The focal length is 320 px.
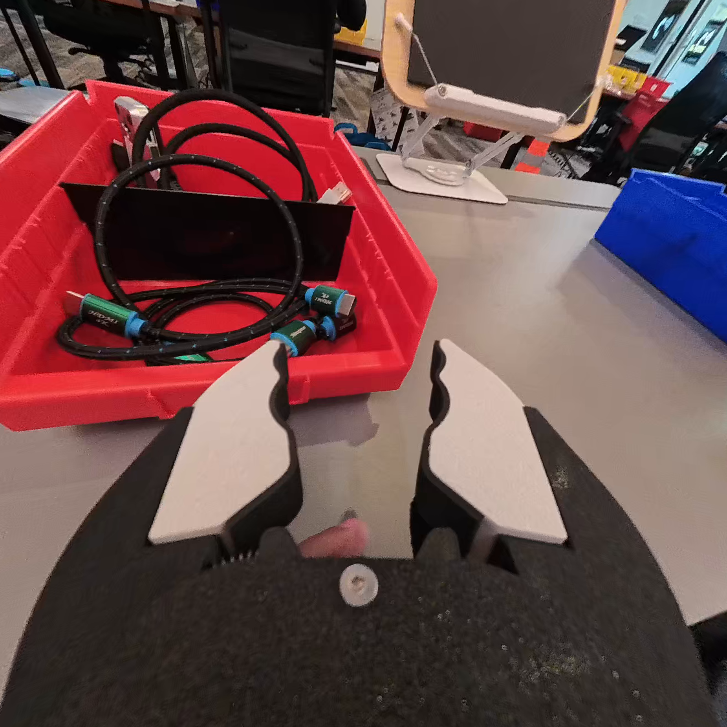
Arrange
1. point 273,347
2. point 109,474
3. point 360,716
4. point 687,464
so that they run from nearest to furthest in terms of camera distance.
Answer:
1. point 360,716
2. point 273,347
3. point 109,474
4. point 687,464

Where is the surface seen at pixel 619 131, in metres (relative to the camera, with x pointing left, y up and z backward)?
(-1.770, 1.607, -2.203)

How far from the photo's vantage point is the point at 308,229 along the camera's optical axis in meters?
0.267

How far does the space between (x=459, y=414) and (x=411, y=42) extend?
50.9cm

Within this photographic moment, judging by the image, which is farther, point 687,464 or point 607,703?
point 687,464

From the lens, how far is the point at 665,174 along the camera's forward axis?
489 mm

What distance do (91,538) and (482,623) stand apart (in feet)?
0.226

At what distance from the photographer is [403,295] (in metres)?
0.194

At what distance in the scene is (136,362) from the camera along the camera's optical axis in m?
0.212

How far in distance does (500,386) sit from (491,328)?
0.244 m

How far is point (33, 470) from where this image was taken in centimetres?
16.5

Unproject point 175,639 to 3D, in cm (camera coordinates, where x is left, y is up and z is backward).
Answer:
(2.6, -3.8, -4.3)

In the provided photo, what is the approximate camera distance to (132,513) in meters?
0.063

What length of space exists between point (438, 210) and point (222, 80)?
1.534 meters

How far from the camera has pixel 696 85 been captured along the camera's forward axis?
1.865m

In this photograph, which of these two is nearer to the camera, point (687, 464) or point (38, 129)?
point (38, 129)

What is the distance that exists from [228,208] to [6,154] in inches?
4.41

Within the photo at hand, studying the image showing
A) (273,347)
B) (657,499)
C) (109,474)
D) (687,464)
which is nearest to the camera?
(273,347)

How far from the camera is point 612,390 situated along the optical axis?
0.294 metres

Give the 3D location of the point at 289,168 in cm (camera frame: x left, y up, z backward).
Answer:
(8.2, 21.6, -35.1)

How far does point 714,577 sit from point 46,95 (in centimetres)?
82.3

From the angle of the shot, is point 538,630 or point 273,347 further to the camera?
point 273,347

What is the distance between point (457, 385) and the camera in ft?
0.323
